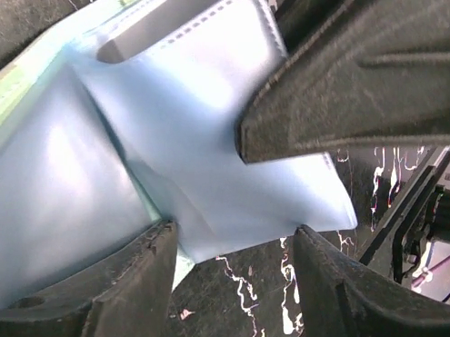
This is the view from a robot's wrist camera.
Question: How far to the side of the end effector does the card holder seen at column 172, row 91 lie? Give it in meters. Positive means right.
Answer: -0.013

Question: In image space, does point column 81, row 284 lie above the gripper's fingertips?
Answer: no

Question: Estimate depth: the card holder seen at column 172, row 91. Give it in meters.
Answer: 0.094

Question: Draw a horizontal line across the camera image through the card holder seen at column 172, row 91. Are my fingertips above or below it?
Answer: below

